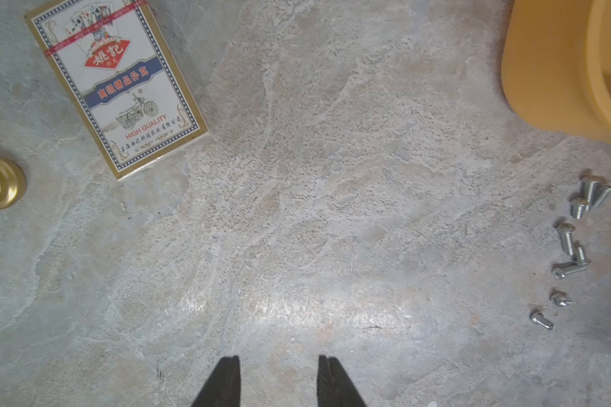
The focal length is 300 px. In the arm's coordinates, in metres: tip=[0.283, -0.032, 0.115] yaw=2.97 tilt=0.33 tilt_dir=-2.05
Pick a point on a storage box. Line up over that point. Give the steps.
Storage box: pixel (547, 37)
Going straight down, the gripper lands at: (268, 252)
Offset right in the picture ≈ 0.141 m
Offset up in the picture ≈ 0.115 m
Picture right, in the arm's axes = (cos(yaw), sin(yaw)) = (cos(2.97), sin(2.97)) = (-0.985, 0.171)
Picture up, in the arm's axes = (-sin(yaw), cos(yaw)) = (-0.171, -0.985)
Move = offset right · picture right + offset up · picture up = 0.141 · (-0.985, 0.171) + 0.115 · (-0.171, -0.985) = (-0.159, -0.089) m
New position = tip + move = (0.283, -0.032) + (-0.159, -0.089) = (0.124, -0.121) m
Distance to move = √((-0.159)² + (-0.089)²) = 0.182 m
Already lined up (within 0.02 m)? 0.182 ≥ 0.02, so no
